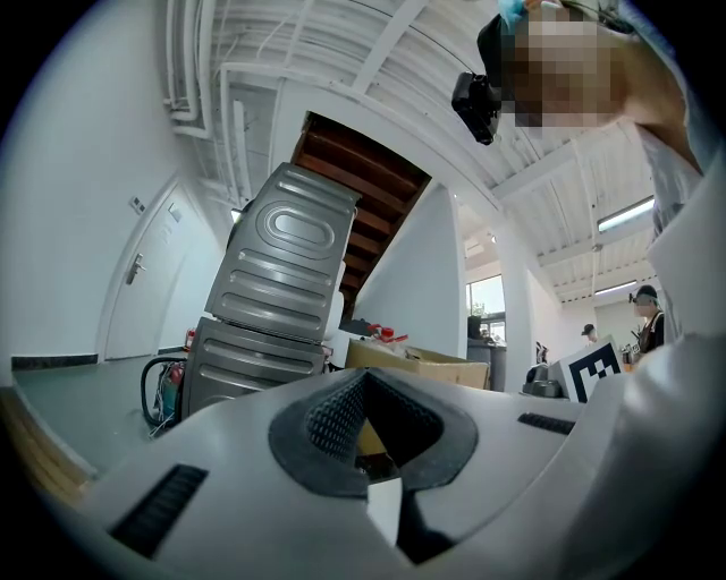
If I'm looking through this camera, how far away is pixel (396,313)?
5 ft
Say the depth of pixel (369,239).
7 ft
Tell me the distance from the viewpoint to pixel (277,327).
2 ft
I want to know how far pixel (381,281) is from the camera.
7 ft
Please tell me the depth of pixel (371,133) as seen from the camera.
4 ft
Estimate how far from the lens pixel (307,325) is.
2 ft
How much distance lies between pixel (277,327) and pixel (369,239), point to point?
5 ft
